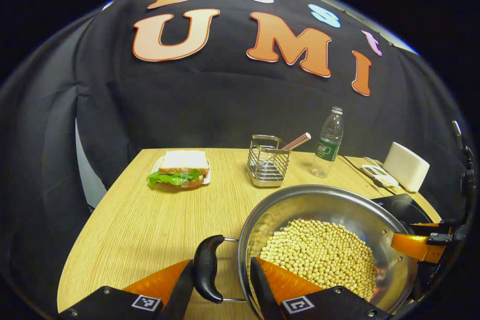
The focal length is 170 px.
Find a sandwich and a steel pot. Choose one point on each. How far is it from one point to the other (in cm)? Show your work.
Sandwich: at (183, 170), depth: about 33.5 cm
Steel pot: at (318, 202), depth: about 24.6 cm
Difference across the image: about 24.9 cm
Depth difference = 33.5 - 24.6 = 8.9 cm
Straight-line distance = sqrt(difference across the image^2 + depth difference^2) = sqrt(24.9^2 + 8.9^2) = 26.4 cm
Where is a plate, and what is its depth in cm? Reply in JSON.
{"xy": [206, 182], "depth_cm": 36.3}
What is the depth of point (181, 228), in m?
0.252
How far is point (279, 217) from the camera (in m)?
0.237
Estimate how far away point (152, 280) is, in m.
0.098
